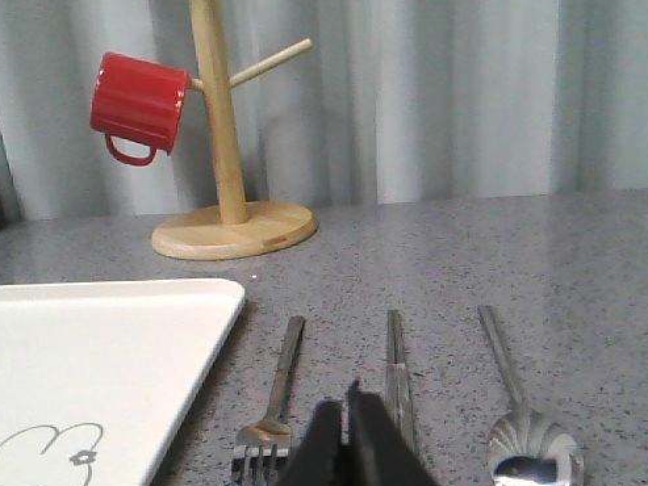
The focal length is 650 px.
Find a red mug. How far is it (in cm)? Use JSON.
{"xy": [138, 93], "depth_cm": 50.8}
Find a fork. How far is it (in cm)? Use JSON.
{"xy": [264, 441], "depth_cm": 26.5}
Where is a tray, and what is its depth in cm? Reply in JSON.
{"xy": [59, 388], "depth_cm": 35.2}
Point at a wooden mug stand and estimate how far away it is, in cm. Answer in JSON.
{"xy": [234, 227], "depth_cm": 58.1}
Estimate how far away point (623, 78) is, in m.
0.62
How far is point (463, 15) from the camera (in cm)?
61.4
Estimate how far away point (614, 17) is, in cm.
60.8
